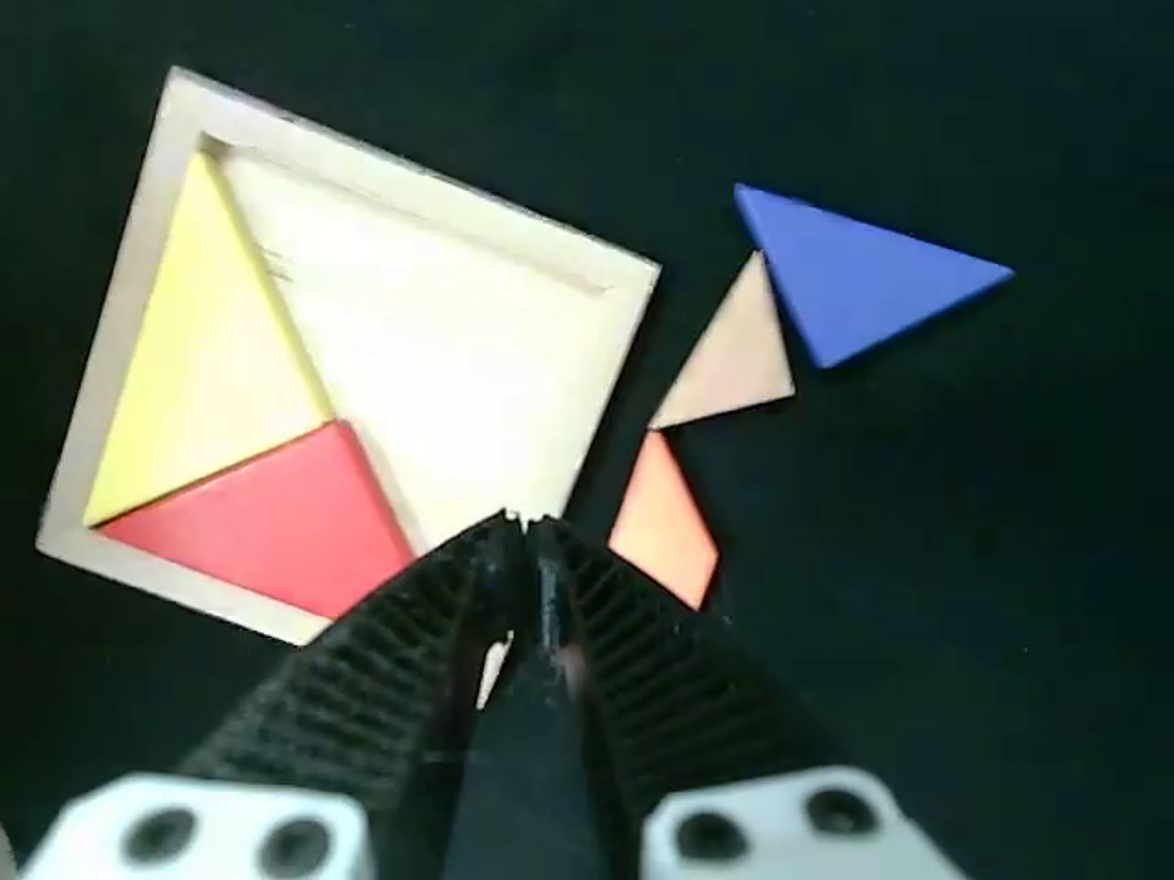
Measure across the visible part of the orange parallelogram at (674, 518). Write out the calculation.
Actual size: about 2.4 cm
Opposite edges: (623, 500), (711, 532)
Size in the image = sqrt((711 - 623)^2 + (532 - 500)^2) = 94 px
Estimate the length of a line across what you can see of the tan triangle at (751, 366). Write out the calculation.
Actual size: about 2.7 cm
Opposite edges: (700, 336), (793, 392)
Size in the image = sqrt((793 - 700)^2 + (392 - 336)^2) = 109 px
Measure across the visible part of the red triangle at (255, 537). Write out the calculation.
Actual size: about 3.6 cm
Opposite edges: (225, 471), (284, 602)
Size in the image = sqrt((284 - 225)^2 + (602 - 471)^2) = 144 px
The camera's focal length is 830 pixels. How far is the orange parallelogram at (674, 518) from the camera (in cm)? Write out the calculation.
Distance from the camera = focal length * actual size / size in the image = 830 * 2.4 / 94 = 21.2 cm
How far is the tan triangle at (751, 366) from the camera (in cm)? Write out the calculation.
Distance from the camera = focal length * actual size / size in the image = 830 * 2.7 / 109 = 20.6 cm
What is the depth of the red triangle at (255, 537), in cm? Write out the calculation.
Distance from the camera = focal length * actual size / size in the image = 830 * 3.6 / 144 = 20.8 cm
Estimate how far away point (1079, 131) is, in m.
0.196
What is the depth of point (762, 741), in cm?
8.6
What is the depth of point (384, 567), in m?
0.209
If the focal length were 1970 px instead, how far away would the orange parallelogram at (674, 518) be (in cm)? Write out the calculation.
Distance from the camera = focal length * actual size / size in the image = 1970 * 2.4 / 94 = 50.3 cm
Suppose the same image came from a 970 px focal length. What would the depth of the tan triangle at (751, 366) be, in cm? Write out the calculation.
Distance from the camera = focal length * actual size / size in the image = 970 * 2.7 / 109 = 24.0 cm
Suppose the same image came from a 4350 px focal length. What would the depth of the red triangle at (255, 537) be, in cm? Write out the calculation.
Distance from the camera = focal length * actual size / size in the image = 4350 * 3.6 / 144 = 108.8 cm
